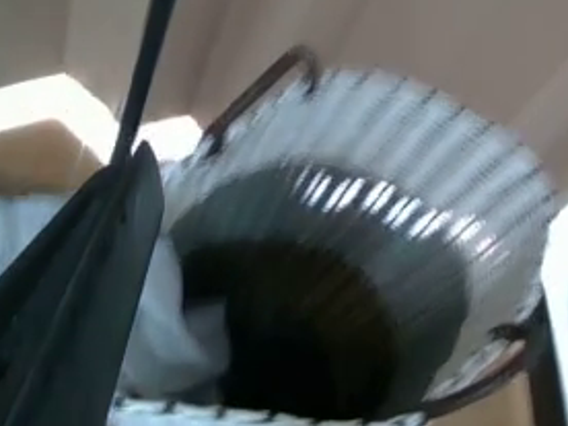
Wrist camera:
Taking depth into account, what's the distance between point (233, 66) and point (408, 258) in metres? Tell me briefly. Best guess: 0.42 m.
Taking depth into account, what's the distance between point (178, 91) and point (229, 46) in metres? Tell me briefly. Best guess: 0.13 m.
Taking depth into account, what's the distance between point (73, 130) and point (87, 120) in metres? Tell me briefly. Best guess: 0.03 m.
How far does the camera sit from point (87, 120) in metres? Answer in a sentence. It's about 1.06 m away.
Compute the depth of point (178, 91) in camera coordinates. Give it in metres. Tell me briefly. Around 1.12 m.
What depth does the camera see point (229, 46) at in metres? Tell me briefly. Estimated at 1.04 m.
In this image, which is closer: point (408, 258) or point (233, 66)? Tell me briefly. Point (408, 258), it seems.
